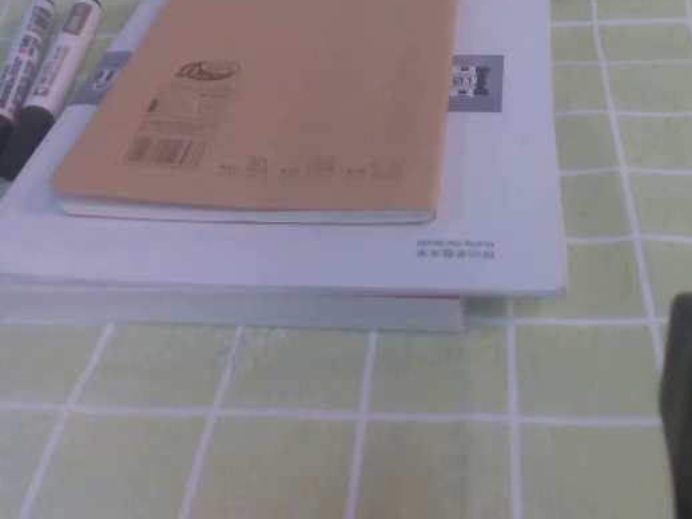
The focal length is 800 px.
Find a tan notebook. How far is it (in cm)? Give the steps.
Pixel: (281, 96)
Opposite edges: (120, 78), (448, 84)
Span in the image = √((448 − 120)² + (84 − 78)²) = 328 px
Real span ≈ 14.1 cm
Depth = focal length × real span ÷ span in the image = 800 × 14.1 ÷ 328 = 34.4 cm
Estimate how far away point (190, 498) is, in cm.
23.8
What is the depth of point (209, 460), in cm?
24.7
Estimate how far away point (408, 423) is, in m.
0.25
